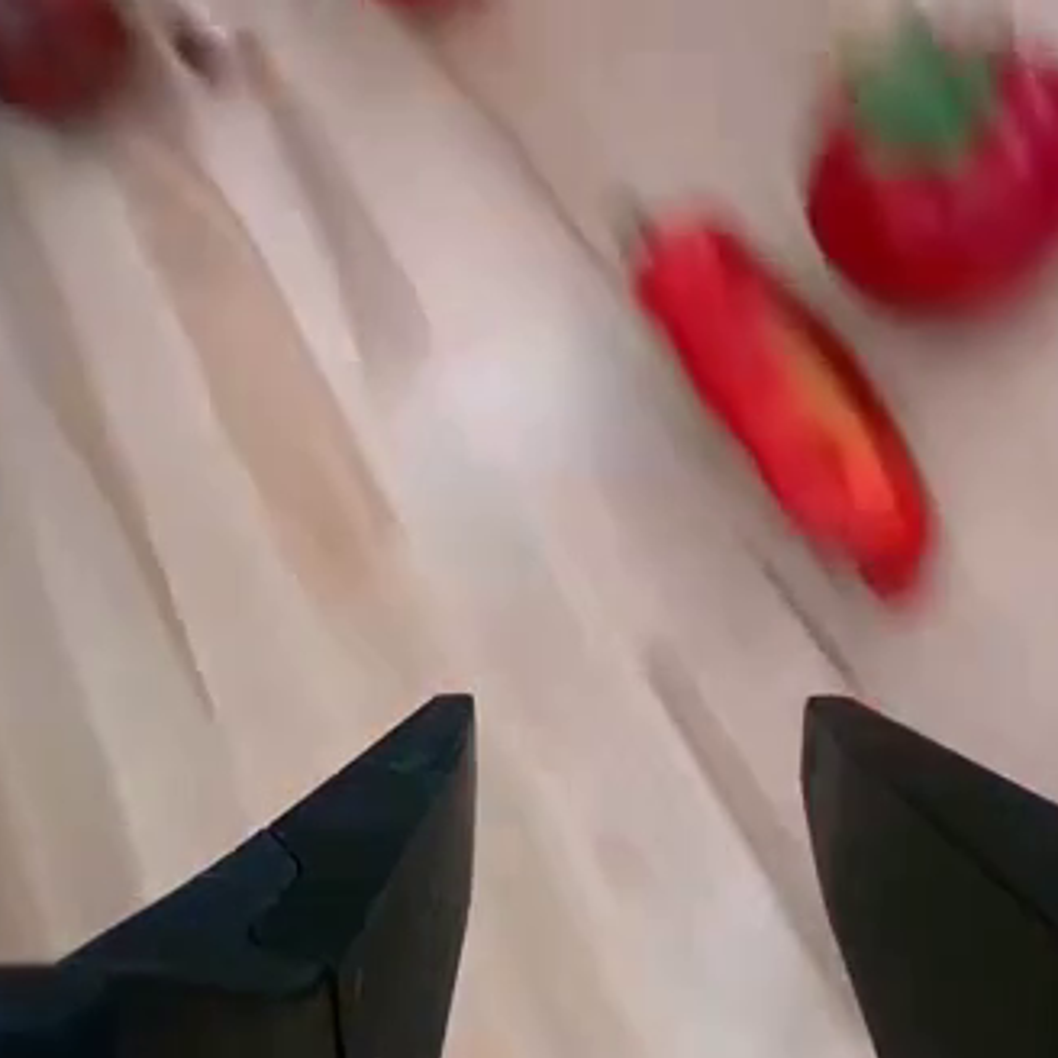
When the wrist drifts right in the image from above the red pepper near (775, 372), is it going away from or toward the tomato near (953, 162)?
toward
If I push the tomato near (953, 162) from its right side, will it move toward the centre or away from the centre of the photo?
toward the centre
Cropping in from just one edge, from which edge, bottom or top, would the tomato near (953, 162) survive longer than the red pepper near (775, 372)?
bottom
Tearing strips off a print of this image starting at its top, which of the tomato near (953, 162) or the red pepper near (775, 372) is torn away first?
the tomato
